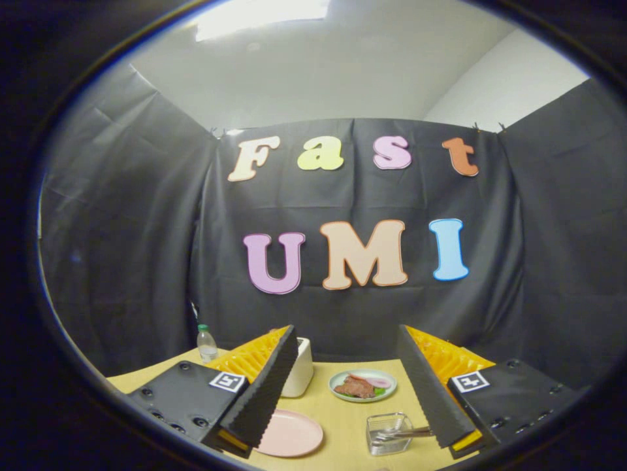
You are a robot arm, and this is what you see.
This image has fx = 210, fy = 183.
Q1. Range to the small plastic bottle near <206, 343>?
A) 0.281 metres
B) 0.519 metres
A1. B

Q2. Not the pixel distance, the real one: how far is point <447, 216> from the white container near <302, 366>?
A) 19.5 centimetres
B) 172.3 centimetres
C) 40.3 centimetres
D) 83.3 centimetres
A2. D

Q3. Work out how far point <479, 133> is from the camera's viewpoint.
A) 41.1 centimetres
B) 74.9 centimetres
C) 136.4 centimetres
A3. B

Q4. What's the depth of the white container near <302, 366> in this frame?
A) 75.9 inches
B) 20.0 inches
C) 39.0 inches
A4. B

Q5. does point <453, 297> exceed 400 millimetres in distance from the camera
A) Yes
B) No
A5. A

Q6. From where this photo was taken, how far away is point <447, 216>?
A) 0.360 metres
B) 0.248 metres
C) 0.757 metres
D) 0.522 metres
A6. C

